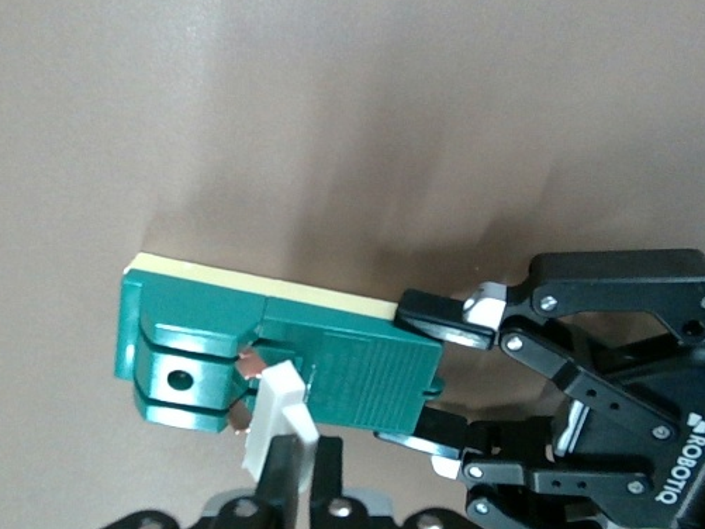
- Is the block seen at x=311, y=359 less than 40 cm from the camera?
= Yes
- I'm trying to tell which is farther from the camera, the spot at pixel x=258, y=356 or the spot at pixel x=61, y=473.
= spot at pixel x=61, y=473
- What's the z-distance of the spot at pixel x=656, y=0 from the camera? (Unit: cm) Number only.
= 18.6
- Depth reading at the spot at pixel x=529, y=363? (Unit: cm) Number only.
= 18.7
